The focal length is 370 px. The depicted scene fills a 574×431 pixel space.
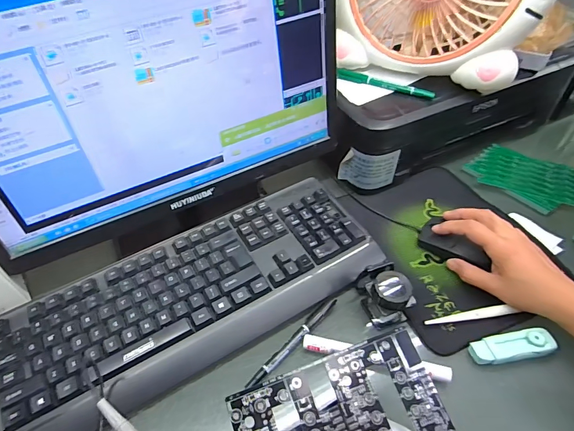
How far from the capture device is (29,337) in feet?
1.192

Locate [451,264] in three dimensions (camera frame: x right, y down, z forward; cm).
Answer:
(19.4, 5.8, 45.5)

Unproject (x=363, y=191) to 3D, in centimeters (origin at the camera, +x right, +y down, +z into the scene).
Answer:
(11.4, -3.6, 56.5)

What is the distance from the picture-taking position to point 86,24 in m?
0.306

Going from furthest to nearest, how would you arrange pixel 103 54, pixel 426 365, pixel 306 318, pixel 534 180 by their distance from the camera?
pixel 534 180, pixel 306 318, pixel 426 365, pixel 103 54

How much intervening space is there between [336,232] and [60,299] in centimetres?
32.9

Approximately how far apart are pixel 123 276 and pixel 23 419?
0.511 feet

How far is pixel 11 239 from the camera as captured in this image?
36.6cm

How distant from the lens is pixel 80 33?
308 mm

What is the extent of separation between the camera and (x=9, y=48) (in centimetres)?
28.7

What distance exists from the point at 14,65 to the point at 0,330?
268 millimetres

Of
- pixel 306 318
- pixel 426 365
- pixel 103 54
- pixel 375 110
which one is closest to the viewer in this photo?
pixel 103 54

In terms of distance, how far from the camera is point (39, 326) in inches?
14.63

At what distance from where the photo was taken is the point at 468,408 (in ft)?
1.175

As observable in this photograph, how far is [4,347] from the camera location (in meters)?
0.352

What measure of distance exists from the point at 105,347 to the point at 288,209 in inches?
10.35

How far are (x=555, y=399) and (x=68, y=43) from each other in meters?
0.548

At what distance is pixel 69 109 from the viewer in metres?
0.335

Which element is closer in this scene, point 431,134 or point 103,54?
point 103,54

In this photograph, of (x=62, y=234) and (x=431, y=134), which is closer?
(x=62, y=234)

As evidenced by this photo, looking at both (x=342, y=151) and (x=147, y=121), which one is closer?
(x=147, y=121)

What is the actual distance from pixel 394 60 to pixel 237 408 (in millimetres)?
473

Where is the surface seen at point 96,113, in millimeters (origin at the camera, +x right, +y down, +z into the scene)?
(-190, -101, 349)
